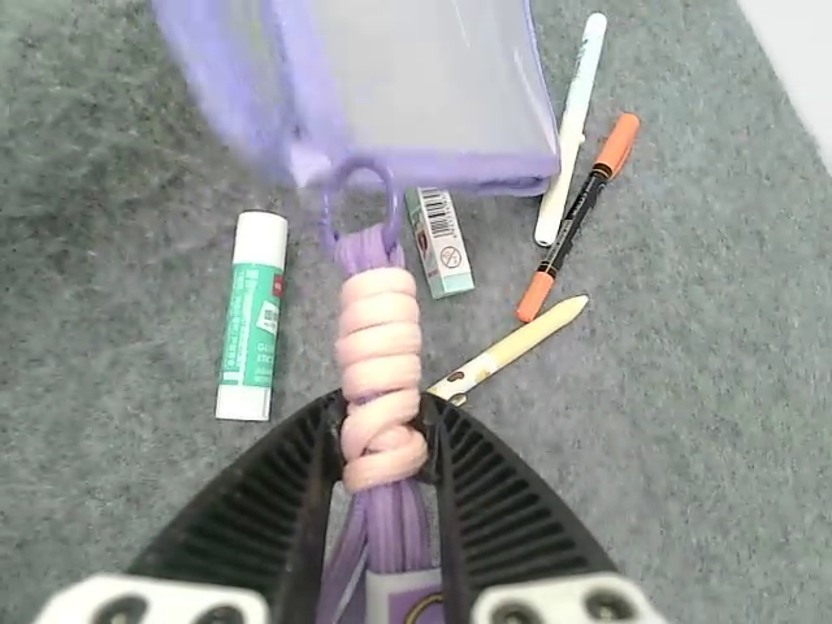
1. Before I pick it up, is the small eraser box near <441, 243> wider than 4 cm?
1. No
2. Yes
1.
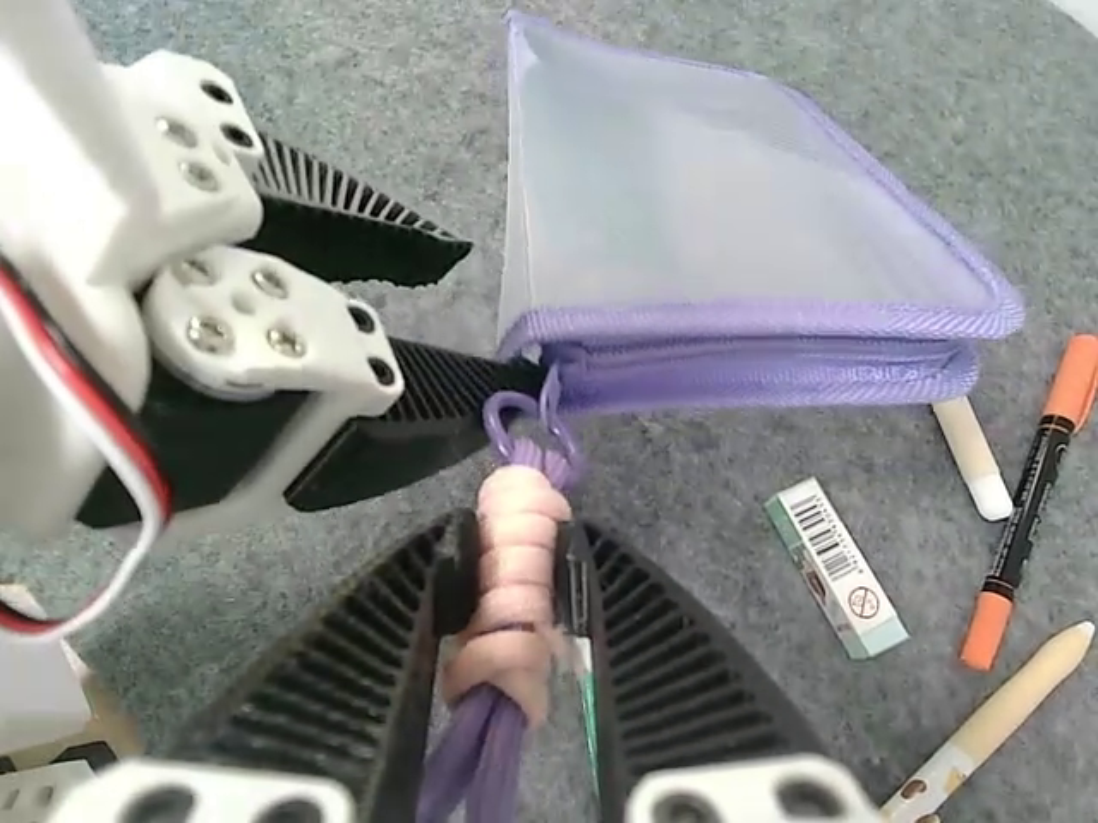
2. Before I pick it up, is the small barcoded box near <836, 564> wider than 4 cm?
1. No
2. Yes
1.
